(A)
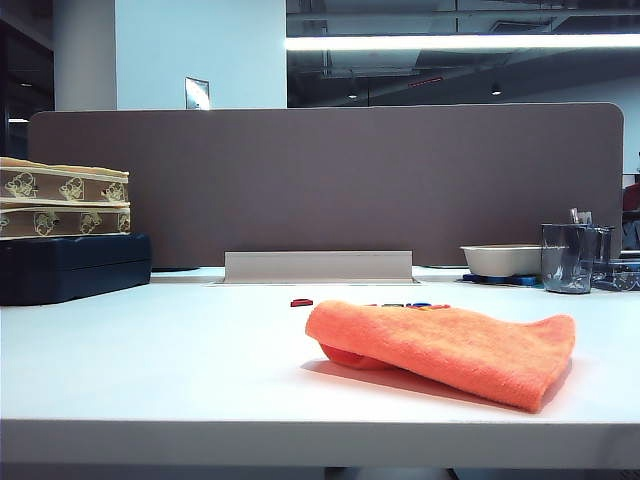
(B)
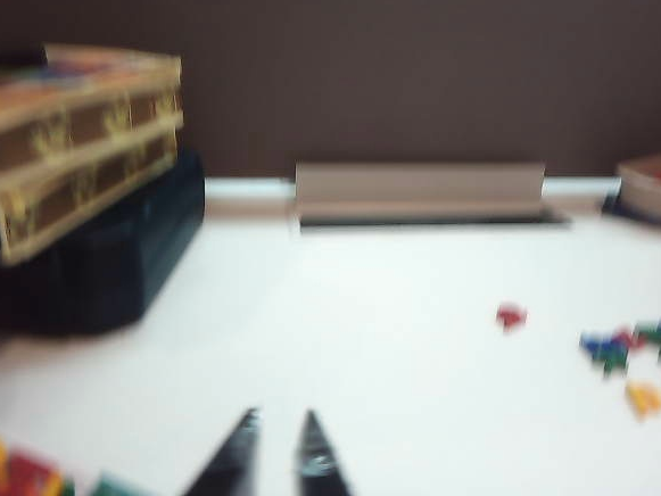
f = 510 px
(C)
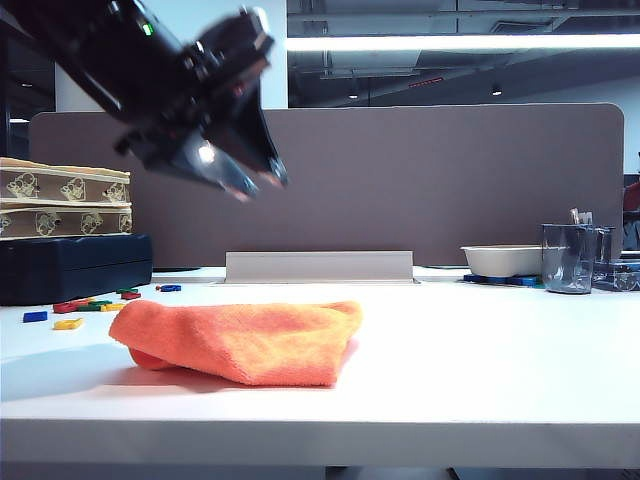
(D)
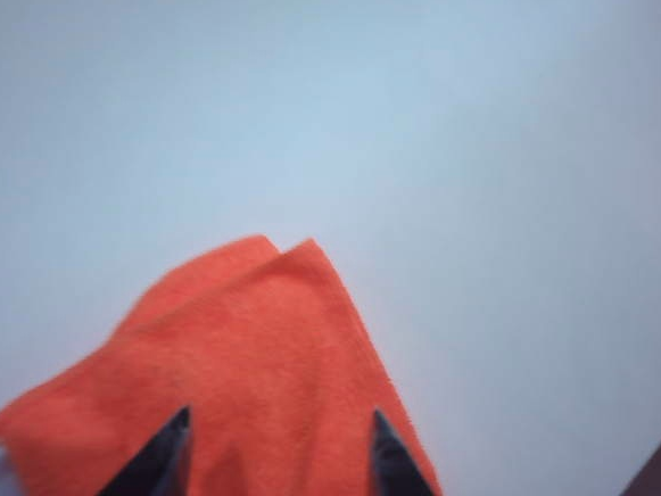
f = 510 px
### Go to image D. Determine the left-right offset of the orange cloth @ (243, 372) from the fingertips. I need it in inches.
Maybe 1.0 inches to the left.

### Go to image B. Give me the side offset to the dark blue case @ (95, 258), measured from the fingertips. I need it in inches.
7.0 inches to the left, roughly.

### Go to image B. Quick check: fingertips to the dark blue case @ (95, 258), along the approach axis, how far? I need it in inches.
10.8 inches.

